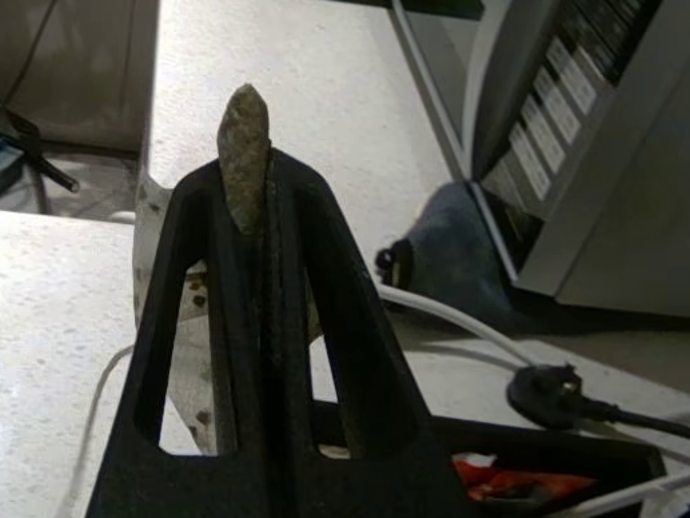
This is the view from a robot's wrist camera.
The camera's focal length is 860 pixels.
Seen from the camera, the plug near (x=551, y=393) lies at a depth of 49.5 centimetres.
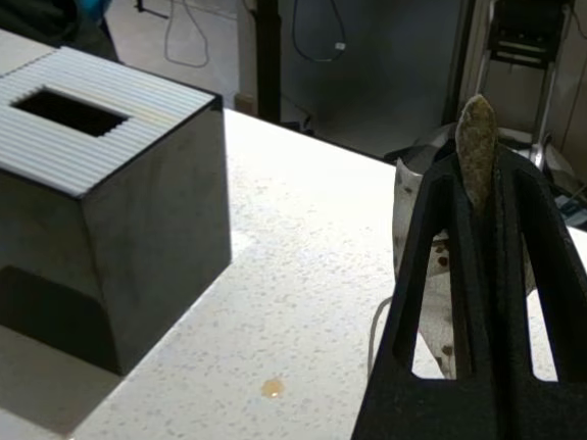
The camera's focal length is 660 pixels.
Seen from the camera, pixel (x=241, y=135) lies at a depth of 69.6 centimetres.
